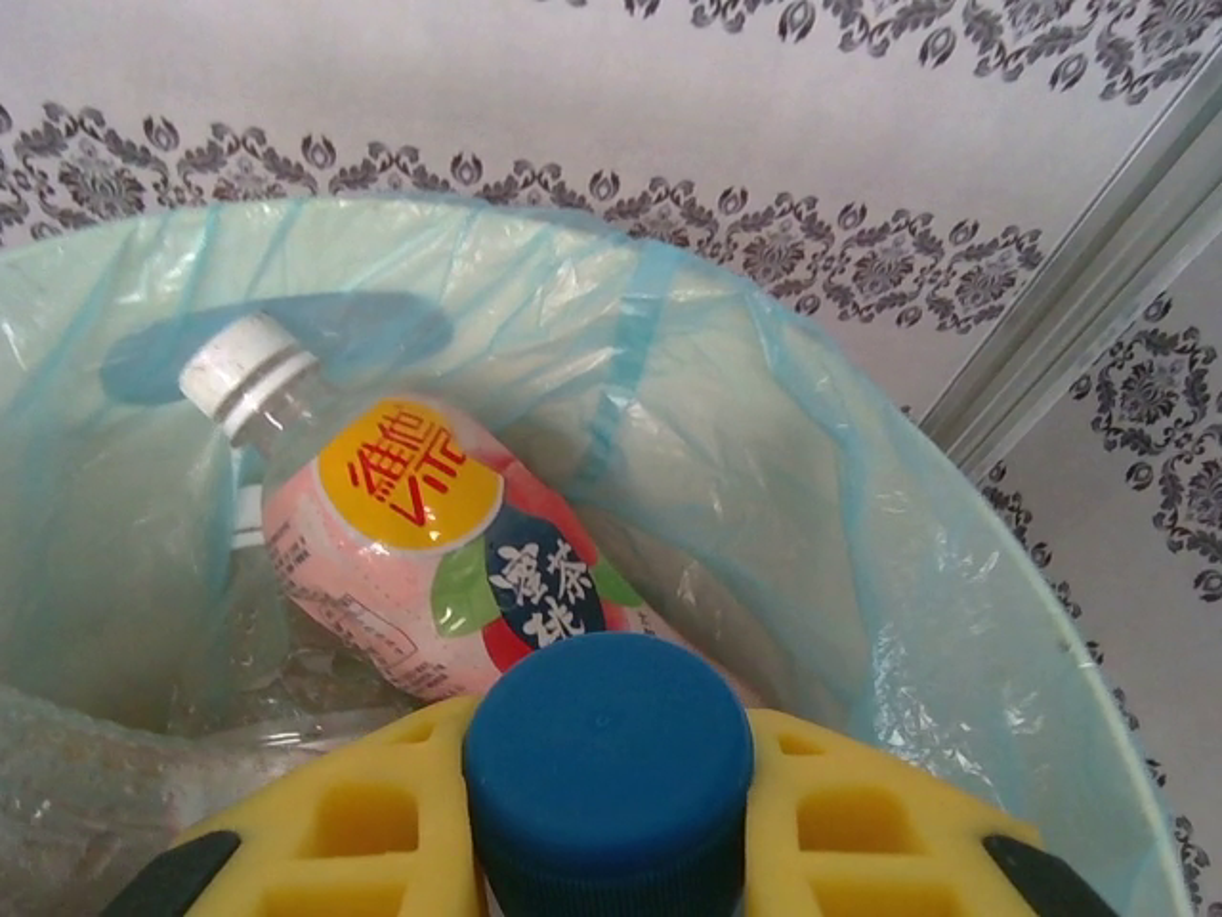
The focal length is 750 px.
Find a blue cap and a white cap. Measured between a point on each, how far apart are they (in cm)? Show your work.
Blue cap: at (608, 755), depth ≈ 7.2 cm
White cap: at (252, 348), depth ≈ 17.7 cm
Offset in the image plane ≈ 10.1 cm
Depth offset = 17.7 - 7.2 = 10.5 cm
Distance = √(offset in the image plane² + depth offset²) = √(10.1² + 10.5²) = 14.6 cm
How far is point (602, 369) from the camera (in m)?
0.21
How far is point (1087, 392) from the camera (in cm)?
39.7
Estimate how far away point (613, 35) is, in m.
0.28
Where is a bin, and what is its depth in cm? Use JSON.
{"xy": [749, 478], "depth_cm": 20.1}
